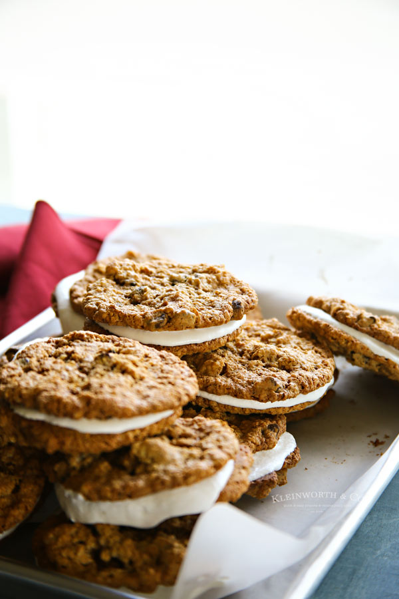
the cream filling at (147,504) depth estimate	0.391 m
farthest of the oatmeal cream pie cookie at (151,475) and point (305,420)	point (305,420)
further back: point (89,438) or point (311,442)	point (311,442)
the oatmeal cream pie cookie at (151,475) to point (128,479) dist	0.010 m
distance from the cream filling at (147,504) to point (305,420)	0.184 m
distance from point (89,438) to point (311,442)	0.179 m
